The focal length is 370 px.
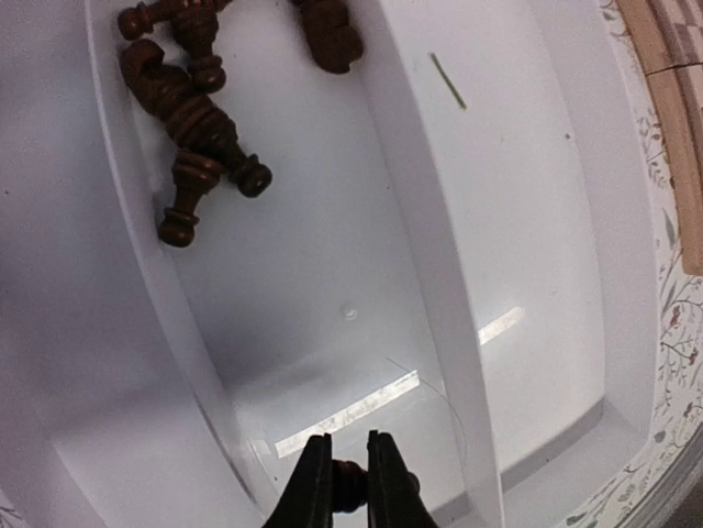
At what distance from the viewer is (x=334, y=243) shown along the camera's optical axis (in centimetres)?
12.3

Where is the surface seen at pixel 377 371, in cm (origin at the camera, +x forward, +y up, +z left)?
(13.2, -4.1, -1.1)

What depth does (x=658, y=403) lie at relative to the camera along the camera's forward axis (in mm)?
203

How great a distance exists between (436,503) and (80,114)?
0.700ft

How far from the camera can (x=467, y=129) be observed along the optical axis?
13.3cm

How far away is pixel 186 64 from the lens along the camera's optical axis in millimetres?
101

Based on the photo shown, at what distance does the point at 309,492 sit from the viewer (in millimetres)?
64

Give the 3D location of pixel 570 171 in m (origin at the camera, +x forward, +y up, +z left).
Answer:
(0.151, 0.041, -0.104)

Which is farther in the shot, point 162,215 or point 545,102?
point 545,102

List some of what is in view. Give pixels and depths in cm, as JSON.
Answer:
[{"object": "white tray", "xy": [527, 220], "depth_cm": 14.5}]

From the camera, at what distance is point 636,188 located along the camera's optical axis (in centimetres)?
12.7

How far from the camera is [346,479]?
0.244ft

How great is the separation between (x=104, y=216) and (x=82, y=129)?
31mm

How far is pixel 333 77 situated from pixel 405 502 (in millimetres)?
122

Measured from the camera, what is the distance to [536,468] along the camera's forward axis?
162 mm

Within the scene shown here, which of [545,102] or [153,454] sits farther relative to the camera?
[545,102]

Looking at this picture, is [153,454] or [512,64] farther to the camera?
[512,64]

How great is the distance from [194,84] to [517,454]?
0.209 m
